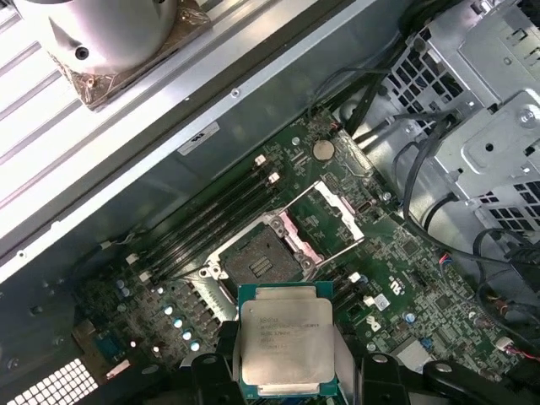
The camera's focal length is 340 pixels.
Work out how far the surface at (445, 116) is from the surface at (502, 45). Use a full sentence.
The straight-line distance between the surface at (445, 116) and the surface at (502, 45) is 5.9 cm.

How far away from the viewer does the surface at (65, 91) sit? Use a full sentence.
Measured from the camera, the surface at (65, 91) is 35.6 cm away.

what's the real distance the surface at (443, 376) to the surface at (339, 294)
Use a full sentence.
Going straight from the surface at (443, 376) to the surface at (339, 294) covers 20.4 cm.

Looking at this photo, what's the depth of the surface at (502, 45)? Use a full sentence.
The surface at (502, 45) has a depth from the camera of 24.2 cm.

